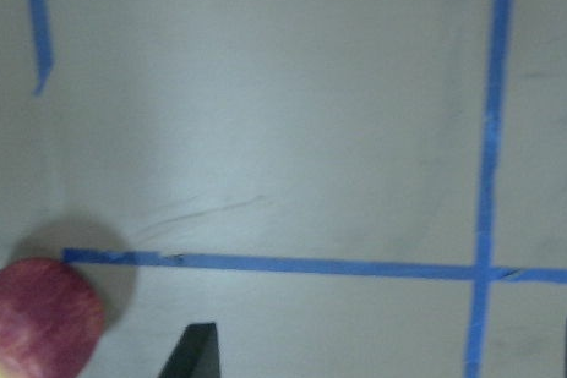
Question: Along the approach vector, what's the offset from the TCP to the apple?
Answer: The apple is 5 inches ahead.

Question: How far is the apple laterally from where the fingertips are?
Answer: Roughly 7 inches to the left for the apple.

